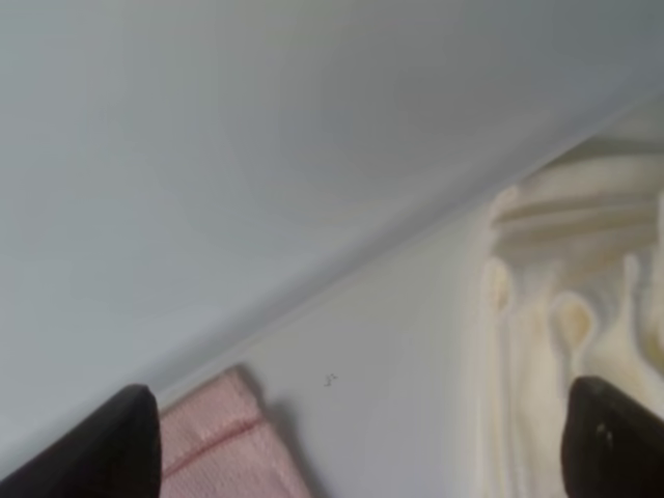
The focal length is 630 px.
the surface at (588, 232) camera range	21.9 cm
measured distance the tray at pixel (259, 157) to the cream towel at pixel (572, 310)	12.3 cm
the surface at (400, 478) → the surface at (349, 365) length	4.7 cm
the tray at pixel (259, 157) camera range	18.7 cm
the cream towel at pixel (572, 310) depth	22.4 cm
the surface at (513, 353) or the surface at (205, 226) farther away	The surface at (513, 353)
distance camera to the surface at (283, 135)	18.8 cm
